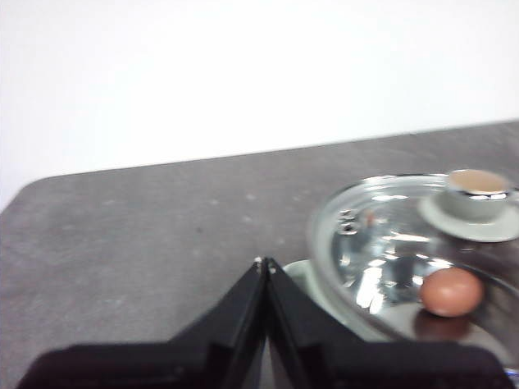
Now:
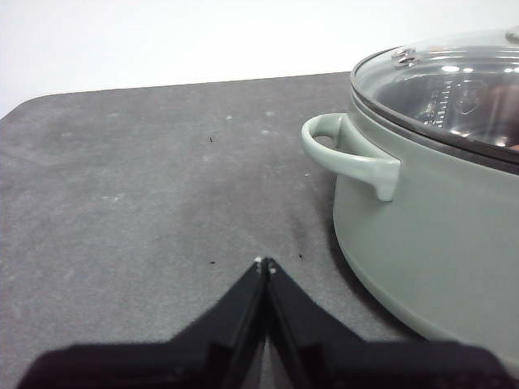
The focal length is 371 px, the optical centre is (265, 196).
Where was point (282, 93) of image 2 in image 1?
[262, 173]
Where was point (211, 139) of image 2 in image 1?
[199, 230]
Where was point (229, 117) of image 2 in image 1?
[215, 202]
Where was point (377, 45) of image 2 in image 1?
[345, 122]
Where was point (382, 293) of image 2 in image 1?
out of view
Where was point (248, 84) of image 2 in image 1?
[231, 161]
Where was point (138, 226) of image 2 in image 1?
[139, 332]
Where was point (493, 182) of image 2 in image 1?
hidden
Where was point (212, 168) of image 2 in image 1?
[201, 264]
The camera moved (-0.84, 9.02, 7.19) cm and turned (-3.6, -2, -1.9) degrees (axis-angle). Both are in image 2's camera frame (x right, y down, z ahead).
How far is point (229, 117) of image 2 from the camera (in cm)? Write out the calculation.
In image 1: (215, 202)
Lens distortion: small
With the camera's turn undone = (215, 202) rotated by (3.6, 2, 1.9) degrees = (228, 177)
Shift in y = 177 - 117 = 60 px
Pixels from centre = 177 - 196 = -19 px
Depth = (focal length * move down - pixels from centre * move ahead) / shift = (371 * 9.02 - (-19) * 7.19) / 60 = (3346.42 - (-136.61)) / 60 = 3483.03 / 60 = 58.1 cm
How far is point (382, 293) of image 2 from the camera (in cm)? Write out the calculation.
In image 1: out of view, so can't triangulate
Depth: about 23.3 cm
